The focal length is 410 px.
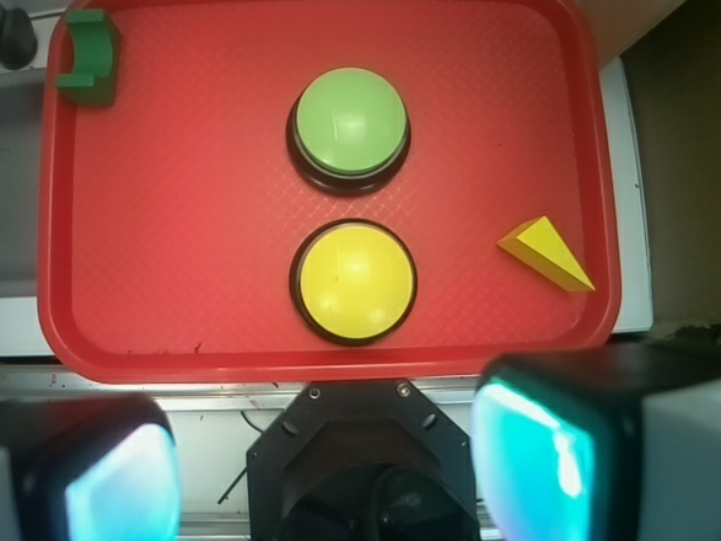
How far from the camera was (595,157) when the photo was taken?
31.0 centimetres

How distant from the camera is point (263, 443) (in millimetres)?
272

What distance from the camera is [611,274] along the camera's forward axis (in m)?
0.30

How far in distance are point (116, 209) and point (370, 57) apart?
22.7cm

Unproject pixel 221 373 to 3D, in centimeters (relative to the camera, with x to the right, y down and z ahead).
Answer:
(-9.7, 7.2, 27.7)

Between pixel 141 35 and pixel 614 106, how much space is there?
385 mm

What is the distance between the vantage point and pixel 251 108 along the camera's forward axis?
0.30m

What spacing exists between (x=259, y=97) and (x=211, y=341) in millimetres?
188

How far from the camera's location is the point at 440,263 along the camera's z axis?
0.30 m

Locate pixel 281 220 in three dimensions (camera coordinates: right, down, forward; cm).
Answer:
(-5.8, -3.7, 30.0)

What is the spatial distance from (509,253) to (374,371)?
135 millimetres

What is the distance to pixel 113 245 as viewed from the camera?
288 millimetres

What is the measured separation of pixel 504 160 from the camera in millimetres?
316

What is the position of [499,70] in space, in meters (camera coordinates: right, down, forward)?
(0.110, -0.157, 0.321)

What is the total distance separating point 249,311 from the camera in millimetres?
294

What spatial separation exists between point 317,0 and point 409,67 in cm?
9.1

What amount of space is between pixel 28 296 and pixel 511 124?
15.69 inches

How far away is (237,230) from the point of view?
29.6 centimetres
